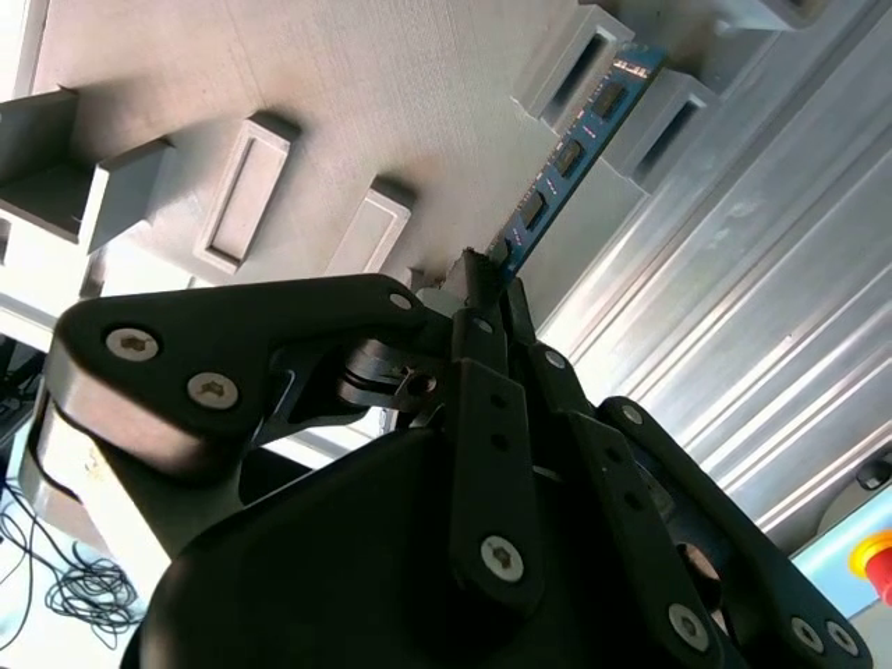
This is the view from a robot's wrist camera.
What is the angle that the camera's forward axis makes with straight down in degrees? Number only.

31

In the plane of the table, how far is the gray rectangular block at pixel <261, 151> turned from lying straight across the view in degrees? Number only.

60

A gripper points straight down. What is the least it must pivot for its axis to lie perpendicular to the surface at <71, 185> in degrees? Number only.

86

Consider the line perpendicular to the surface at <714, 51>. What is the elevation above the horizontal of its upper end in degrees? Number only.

90

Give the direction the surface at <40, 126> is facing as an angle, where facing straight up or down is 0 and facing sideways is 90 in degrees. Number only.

86

